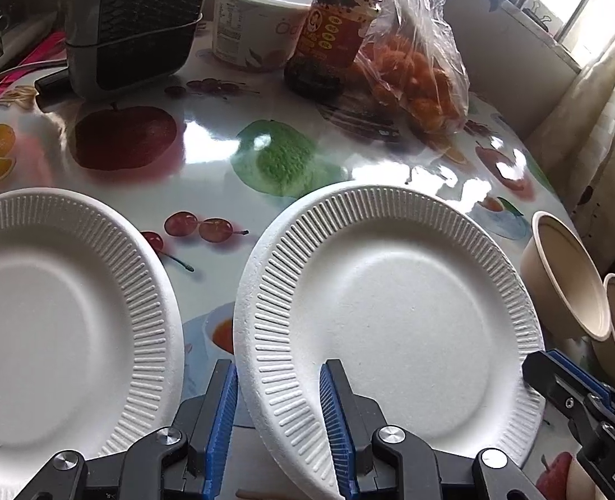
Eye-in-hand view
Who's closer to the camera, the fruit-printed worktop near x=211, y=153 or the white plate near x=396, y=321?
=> The white plate.
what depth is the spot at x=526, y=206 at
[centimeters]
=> Approx. 37.5 cm.
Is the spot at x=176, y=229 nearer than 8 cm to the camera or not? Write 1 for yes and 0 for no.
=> 0
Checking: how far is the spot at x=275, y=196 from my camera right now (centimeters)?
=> Approx. 22.9 cm.
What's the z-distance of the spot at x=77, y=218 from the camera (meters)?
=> Approx. 0.149 m.
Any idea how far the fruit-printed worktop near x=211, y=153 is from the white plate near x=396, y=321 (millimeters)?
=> Approx. 168 mm.
